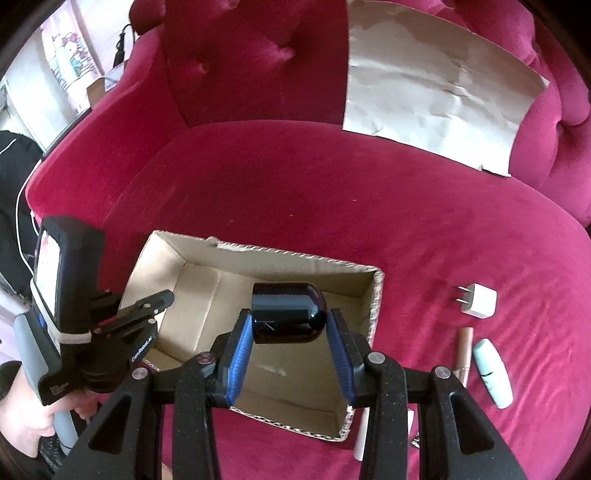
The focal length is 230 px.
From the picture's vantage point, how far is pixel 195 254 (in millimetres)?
213

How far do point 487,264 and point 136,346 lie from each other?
0.35m

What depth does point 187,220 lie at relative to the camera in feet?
0.92

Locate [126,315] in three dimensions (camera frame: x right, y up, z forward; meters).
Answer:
(-0.142, -0.050, 0.152)

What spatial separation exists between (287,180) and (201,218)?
0.400ft

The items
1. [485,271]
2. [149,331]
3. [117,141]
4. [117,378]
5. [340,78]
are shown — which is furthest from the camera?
[117,141]

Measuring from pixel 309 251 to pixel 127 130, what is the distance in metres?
0.45

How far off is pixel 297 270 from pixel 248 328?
86 millimetres

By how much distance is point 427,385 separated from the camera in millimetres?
62

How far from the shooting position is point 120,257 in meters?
0.27

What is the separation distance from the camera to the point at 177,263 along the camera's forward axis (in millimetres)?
234

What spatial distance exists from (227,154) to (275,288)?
0.30 meters

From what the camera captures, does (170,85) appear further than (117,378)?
Yes

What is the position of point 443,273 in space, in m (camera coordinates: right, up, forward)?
(0.159, -0.018, 0.202)

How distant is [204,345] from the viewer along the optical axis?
0.20 meters

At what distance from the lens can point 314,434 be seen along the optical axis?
10.6 centimetres

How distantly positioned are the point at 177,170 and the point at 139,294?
250 millimetres

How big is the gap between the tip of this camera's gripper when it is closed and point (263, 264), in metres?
0.07

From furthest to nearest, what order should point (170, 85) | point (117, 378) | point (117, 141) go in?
point (170, 85)
point (117, 141)
point (117, 378)

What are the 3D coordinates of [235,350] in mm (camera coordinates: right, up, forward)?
(-22, -36, 80)

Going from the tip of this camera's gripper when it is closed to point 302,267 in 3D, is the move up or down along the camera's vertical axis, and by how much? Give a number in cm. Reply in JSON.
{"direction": "up", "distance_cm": 2.8}

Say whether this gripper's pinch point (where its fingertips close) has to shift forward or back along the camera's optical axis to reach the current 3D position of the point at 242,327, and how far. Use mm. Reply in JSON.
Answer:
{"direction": "back", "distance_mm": 34}

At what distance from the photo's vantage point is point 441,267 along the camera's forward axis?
204 millimetres

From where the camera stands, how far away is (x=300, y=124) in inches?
13.69

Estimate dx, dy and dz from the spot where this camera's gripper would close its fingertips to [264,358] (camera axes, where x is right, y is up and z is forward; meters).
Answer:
(-0.027, -0.056, 0.062)

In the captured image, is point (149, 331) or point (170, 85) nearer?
point (149, 331)

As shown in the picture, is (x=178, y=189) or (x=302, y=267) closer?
(x=302, y=267)
